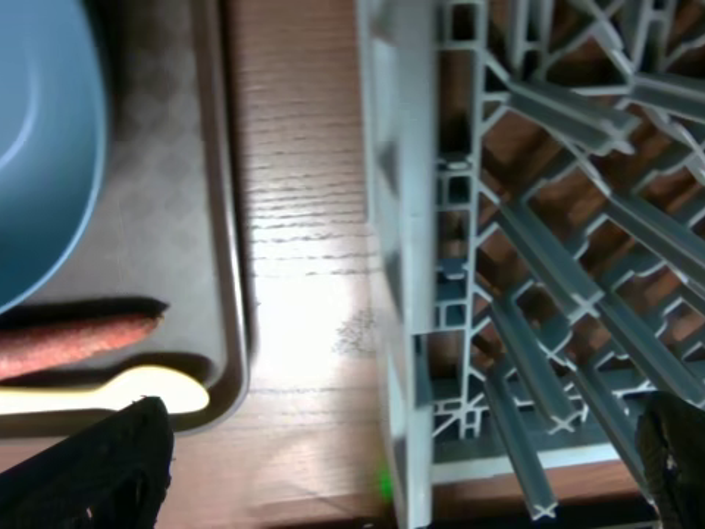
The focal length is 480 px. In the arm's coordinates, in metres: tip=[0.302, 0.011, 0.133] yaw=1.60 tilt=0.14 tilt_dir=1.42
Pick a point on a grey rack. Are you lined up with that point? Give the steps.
Grey rack: pixel (414, 221)
Where the gripper would land: (355, 200)
Offset right in the picture ≈ 0.010 m
Offset up in the picture ≈ 0.029 m (measured in the arm's xy plane; from this camera angle, the point appears below the landing spot)
Picture right, in the arm's axes = (cos(yaw), sin(yaw)) = (cos(1.60), sin(1.60)) = (-0.029, 1.000)
Picture up, in the arm's axes = (-sin(yaw), cos(yaw)) = (-1.000, -0.029)
Move = offset right × picture right + offset up × picture up = 0.010 × (-0.029, 1.000) + 0.029 × (-1.000, -0.029) = (-0.029, 0.009) m
New position = tip + move = (0.302, 0.011) + (-0.029, 0.009) = (0.273, 0.020) m
Length of the move = √((-0.029)² + 0.009²) = 0.030 m
Lined up (within 0.02 m)? 0.030 ≥ 0.02, so no
